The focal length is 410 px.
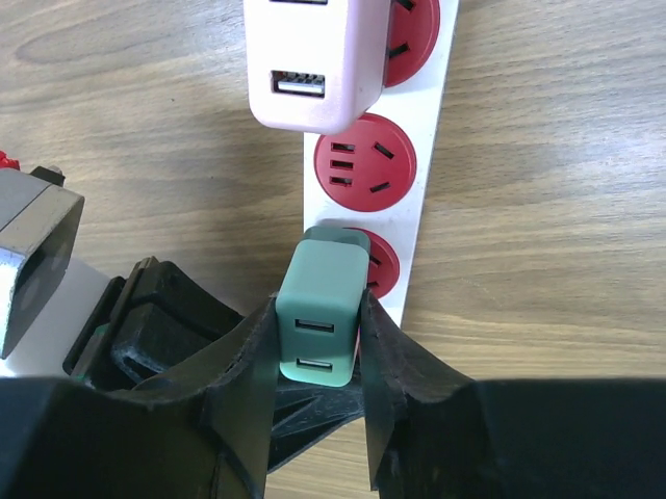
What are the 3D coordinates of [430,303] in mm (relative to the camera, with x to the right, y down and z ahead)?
(48, 25, 207)

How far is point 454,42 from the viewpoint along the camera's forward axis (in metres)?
0.14

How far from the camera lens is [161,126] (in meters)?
0.20

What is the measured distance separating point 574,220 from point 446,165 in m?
0.06

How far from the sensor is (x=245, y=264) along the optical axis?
9.09 inches

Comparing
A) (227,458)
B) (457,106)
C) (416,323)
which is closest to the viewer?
(227,458)

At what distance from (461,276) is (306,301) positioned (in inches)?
3.83

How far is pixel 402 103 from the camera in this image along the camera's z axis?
12.9cm

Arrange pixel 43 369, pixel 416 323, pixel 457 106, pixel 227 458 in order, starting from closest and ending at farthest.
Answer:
pixel 227 458
pixel 43 369
pixel 457 106
pixel 416 323

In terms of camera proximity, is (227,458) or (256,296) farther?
(256,296)

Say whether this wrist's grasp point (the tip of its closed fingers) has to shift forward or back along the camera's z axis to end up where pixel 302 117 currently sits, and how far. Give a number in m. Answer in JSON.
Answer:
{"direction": "back", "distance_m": 0.059}

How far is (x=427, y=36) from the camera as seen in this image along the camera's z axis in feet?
0.37

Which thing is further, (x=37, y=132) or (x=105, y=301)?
(x=37, y=132)

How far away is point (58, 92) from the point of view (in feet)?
0.68

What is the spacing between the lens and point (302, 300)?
4.92 inches

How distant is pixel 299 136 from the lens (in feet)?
0.59

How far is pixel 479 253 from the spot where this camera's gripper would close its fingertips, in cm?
8.1

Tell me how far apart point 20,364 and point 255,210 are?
116 millimetres

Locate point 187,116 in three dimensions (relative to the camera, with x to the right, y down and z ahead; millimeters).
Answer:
(-69, -64, 192)

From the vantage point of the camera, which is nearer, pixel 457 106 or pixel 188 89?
pixel 457 106

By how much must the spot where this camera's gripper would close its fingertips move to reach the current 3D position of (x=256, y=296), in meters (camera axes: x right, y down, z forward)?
(-0.041, 0.007, 0.093)

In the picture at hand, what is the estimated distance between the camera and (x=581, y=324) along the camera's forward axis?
0.19 metres

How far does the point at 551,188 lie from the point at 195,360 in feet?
0.47

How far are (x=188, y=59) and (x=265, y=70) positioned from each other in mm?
112

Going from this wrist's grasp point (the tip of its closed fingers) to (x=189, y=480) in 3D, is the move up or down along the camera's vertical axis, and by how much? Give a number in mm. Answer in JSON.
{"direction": "down", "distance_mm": 17}

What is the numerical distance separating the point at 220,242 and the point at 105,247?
0.09m

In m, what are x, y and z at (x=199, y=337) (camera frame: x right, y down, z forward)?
(-0.054, 0.034, 0.163)
